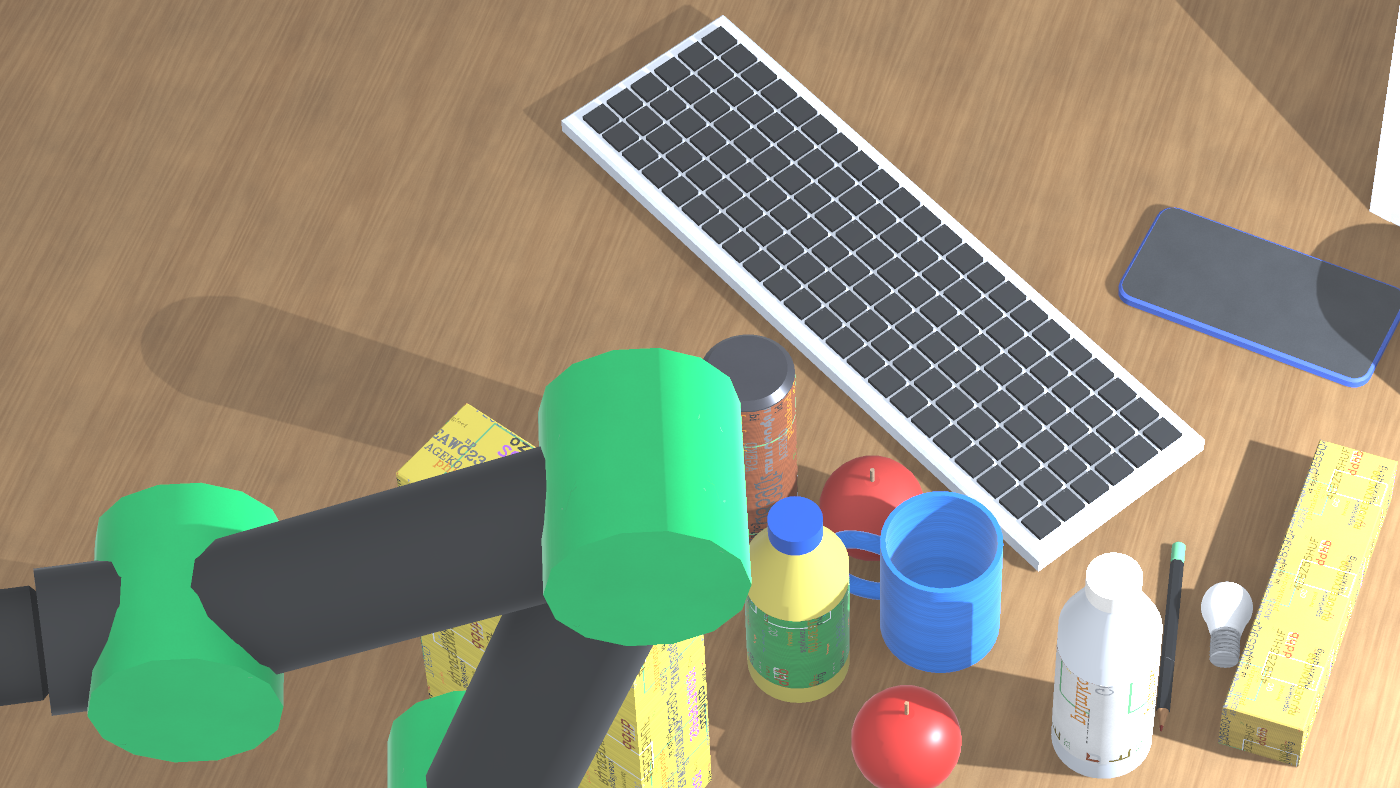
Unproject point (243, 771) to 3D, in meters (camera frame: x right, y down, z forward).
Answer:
(-0.254, 0.210, 2.457)

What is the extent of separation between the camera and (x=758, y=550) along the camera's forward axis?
2399 millimetres

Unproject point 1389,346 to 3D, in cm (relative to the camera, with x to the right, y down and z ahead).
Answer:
(40.7, -2.8, 260.6)

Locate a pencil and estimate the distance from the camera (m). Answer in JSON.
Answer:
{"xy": [1170, 632], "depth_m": 2.483}

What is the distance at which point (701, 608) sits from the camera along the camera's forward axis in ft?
6.514

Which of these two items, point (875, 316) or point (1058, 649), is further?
point (875, 316)

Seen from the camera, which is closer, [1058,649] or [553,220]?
[1058,649]

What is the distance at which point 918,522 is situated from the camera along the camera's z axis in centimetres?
247.0

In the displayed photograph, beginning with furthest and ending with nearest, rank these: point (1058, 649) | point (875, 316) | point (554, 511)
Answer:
point (875, 316) → point (1058, 649) → point (554, 511)

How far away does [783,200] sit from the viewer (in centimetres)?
266.7

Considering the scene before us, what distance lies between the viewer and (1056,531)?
251.8cm

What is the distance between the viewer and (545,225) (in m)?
2.679

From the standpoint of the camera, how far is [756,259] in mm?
2637

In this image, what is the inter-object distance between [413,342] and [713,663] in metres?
0.292

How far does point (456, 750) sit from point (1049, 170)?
71.0cm

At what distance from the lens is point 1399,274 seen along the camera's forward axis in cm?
263.7

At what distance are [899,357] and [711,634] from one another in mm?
213

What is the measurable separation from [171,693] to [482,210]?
0.664 metres
